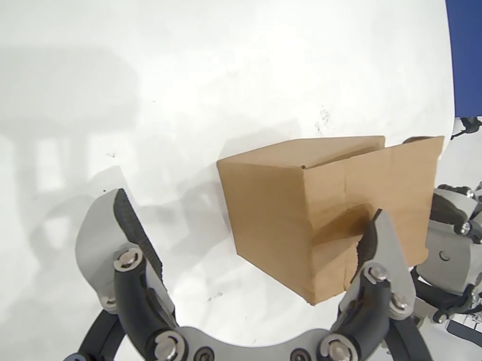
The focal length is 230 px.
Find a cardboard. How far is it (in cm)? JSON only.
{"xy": [301, 201], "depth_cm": 10.5}
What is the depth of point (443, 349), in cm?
36.0
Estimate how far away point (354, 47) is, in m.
0.232
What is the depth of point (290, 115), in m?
0.197
